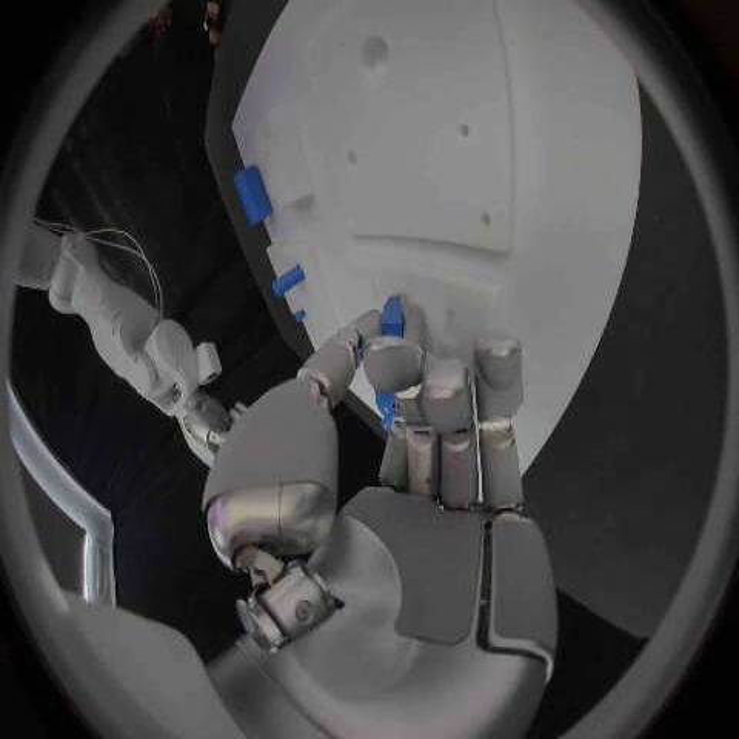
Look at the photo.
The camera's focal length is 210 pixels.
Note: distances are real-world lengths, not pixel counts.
Compute the norm of the vector from the spot at (413, 293) to the spot at (473, 302). No need to be exact. Use a full sentence.
The spot at (473, 302) lies at a distance from the spot at (413, 293) of about 4 centimeters.
Compute the norm of the vector from the spot at (527, 377) to the spot at (373, 267). No need to be exact. Use a full sentence.
The spot at (373, 267) lies at a distance from the spot at (527, 377) of about 12 centimeters.
Compute the norm of the vector from the spot at (396, 234) to the spot at (518, 290). No need to be exact. Use a full sentence.
The spot at (518, 290) lies at a distance from the spot at (396, 234) of about 7 centimeters.
How far into the scene is the spot at (396, 234), counting from the camera? No need to be exact. Use a full sentence.
Along the camera's viewing axis, the spot at (396, 234) is 11 centimeters out.
Checking: how far is the spot at (518, 290) from my camera right now? No need to be exact. Use a full sentence.
In this image, the depth of the spot at (518, 290) is roughly 9 centimeters.
